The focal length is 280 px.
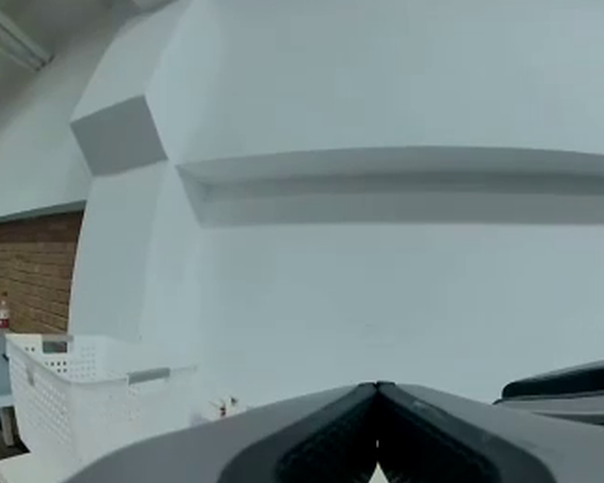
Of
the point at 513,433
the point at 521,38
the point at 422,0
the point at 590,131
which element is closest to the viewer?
the point at 513,433

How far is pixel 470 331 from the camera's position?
61.2 cm

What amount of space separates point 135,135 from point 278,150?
17.99 inches

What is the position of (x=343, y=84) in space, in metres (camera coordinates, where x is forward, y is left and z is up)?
(0.718, -0.101, 0.434)

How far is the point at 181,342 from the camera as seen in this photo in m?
0.844

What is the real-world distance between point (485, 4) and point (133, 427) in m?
1.399

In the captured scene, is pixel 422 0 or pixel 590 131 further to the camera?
pixel 422 0

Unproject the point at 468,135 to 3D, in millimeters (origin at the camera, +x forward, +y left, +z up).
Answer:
(575, -390, 264)

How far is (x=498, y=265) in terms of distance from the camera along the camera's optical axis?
0.622 metres

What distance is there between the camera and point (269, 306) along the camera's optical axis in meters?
0.811

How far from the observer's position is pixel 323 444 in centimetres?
6.8

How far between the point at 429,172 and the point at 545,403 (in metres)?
0.727

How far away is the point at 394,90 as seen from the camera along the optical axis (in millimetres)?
666

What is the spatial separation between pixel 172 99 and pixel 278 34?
411 mm

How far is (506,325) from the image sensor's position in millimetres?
582

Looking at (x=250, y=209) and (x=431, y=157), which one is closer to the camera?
(x=431, y=157)

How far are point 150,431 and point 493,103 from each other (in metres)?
1.001

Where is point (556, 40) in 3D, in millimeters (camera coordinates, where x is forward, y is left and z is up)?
(541, -750, 660)

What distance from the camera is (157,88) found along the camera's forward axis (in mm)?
751

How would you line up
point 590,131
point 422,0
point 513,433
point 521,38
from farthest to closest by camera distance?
point 422,0 → point 521,38 → point 590,131 → point 513,433

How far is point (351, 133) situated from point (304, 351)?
23.26 inches

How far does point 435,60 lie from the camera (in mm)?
650
